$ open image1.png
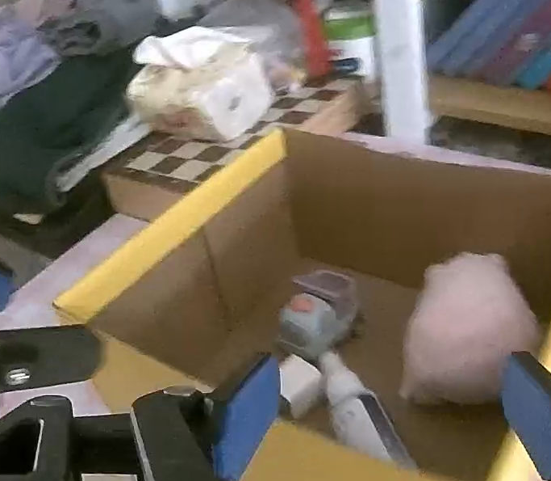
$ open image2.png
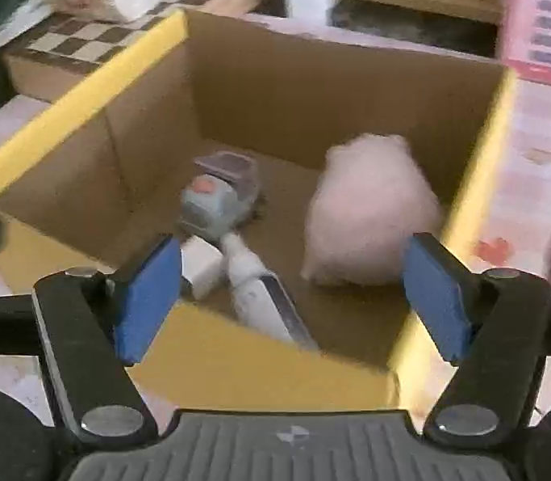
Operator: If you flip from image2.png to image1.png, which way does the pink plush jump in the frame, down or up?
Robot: Down
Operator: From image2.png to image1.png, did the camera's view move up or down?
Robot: Up
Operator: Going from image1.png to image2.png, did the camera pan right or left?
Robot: Right
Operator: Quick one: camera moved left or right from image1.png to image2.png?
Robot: Right
